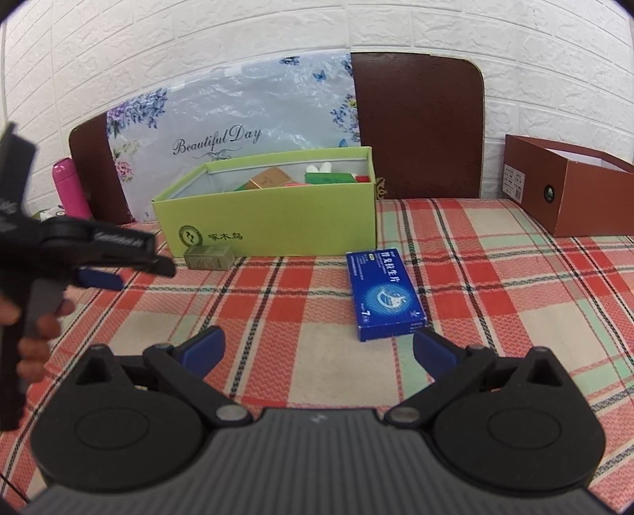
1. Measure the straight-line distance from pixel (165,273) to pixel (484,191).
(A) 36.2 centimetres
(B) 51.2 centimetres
(B) 51.2 centimetres
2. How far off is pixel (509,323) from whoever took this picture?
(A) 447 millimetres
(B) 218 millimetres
(B) 218 millimetres
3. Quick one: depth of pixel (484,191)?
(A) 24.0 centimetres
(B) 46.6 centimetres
(B) 46.6 centimetres
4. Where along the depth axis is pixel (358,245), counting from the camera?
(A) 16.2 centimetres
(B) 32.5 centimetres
(B) 32.5 centimetres
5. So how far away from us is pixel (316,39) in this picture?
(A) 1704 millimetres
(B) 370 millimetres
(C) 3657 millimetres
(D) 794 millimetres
(B) 370 millimetres
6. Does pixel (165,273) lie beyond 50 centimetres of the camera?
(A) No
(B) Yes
(A) No
